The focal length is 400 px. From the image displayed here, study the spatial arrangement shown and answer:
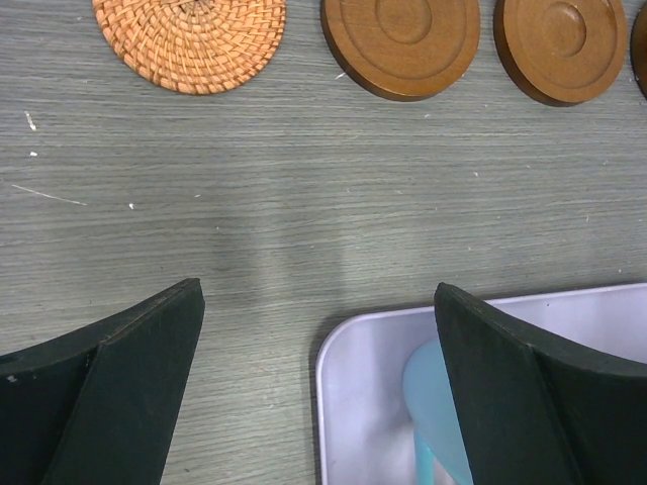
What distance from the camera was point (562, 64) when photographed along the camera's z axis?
28.5 cm

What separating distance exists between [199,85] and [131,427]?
0.191 metres

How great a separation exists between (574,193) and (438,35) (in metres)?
0.157

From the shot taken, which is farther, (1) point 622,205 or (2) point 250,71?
(1) point 622,205

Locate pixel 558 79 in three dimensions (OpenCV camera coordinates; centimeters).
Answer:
(17.0, -11.9, 28.3)

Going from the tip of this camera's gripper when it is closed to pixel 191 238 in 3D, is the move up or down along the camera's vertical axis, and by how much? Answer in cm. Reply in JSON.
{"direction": "up", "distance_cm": 2.0}

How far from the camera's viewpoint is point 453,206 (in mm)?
272

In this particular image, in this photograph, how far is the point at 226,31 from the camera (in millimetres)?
230

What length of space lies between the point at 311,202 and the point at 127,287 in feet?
0.384

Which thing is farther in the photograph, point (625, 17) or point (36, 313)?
point (625, 17)

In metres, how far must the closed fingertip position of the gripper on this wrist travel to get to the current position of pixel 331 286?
0.101

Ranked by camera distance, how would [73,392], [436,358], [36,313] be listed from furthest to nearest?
[436,358] → [36,313] → [73,392]

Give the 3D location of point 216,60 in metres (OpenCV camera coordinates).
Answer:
(-0.062, -0.107, 0.229)

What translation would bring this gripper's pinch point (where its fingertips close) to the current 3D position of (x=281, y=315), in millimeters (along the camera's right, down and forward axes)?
(-23, 27, 93)

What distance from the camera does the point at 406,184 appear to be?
26.3cm

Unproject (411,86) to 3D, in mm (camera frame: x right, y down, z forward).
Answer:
(57, -102, 253)

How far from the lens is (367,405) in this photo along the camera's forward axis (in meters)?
0.252

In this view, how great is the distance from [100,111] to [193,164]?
0.057 metres

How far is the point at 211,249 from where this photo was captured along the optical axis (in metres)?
0.232

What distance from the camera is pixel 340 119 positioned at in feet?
0.827

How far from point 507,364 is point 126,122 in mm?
223

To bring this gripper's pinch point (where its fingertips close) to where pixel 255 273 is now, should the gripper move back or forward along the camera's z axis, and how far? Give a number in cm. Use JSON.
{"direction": "forward", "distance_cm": 8.9}

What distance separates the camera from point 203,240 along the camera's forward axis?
0.231 m

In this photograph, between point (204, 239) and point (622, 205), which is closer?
point (204, 239)

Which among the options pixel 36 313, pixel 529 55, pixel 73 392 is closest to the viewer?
pixel 73 392

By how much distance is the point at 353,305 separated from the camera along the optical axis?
9.99 inches

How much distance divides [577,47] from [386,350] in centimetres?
26.3
